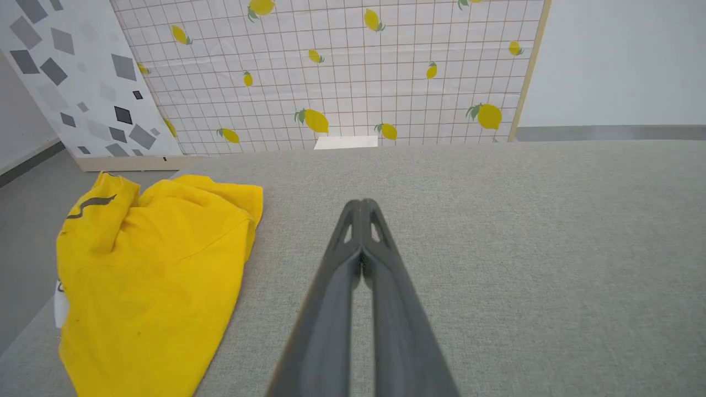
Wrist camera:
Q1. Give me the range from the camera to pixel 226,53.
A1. about 85.2 centimeters

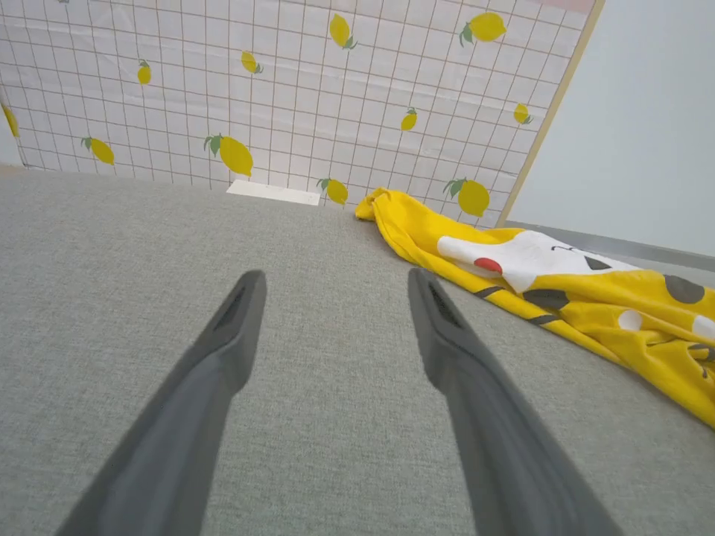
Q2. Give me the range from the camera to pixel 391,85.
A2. about 77.5 centimeters

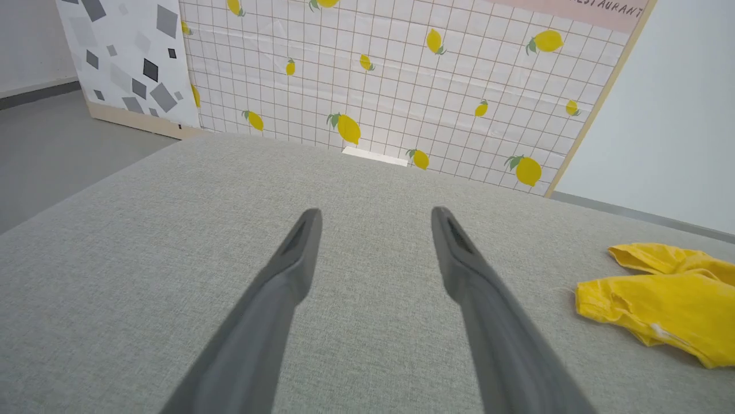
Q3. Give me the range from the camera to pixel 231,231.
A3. about 27.0 centimeters

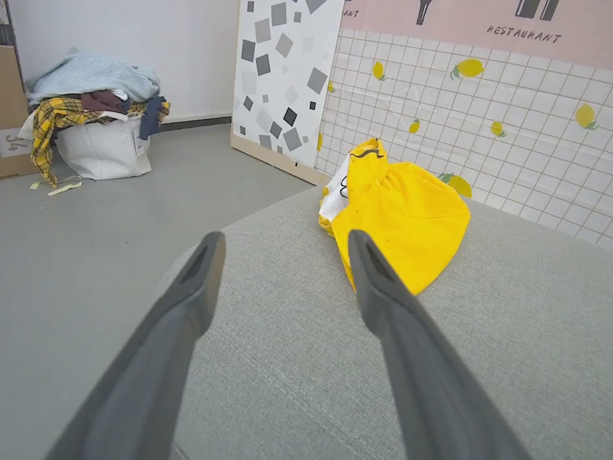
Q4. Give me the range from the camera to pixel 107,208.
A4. about 102.3 centimeters

